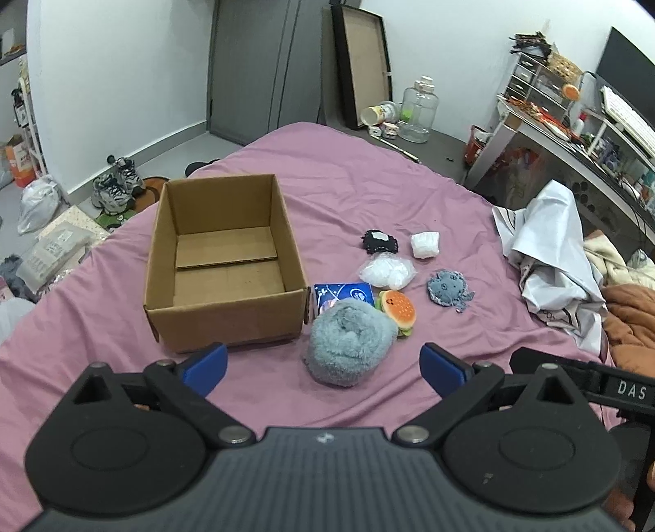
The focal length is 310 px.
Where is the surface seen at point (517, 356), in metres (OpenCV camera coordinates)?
(0.119, 0.051, 0.155)

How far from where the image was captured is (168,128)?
129.6cm

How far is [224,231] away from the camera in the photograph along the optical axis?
421 mm

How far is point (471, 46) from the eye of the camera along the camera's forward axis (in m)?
0.746

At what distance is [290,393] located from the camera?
29.6 cm

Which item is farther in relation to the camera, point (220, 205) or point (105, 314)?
point (220, 205)

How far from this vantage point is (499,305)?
412 millimetres

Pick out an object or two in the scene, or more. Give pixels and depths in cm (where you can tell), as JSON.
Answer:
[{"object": "fluffy grey-blue plush", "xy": [348, 341], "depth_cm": 27.5}, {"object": "burger plush", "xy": [399, 310], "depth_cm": 34.3}, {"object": "pink bedsheet", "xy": [368, 172], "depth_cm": 60.1}, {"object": "blue packet", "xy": [344, 295]}, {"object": "open cardboard box", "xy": [223, 262], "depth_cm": 37.8}]

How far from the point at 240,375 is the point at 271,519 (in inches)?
11.11

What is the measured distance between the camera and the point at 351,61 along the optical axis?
70.5cm

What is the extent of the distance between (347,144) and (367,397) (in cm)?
56.0

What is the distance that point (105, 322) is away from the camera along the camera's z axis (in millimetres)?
291

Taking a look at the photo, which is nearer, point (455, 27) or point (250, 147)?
point (250, 147)

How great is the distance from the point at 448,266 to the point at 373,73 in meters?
0.814

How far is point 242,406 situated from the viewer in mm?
278

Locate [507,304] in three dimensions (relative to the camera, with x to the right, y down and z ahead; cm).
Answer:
(29.3, 5.1, 42.1)

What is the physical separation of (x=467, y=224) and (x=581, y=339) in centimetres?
32.4

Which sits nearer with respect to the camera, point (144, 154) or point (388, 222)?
point (388, 222)
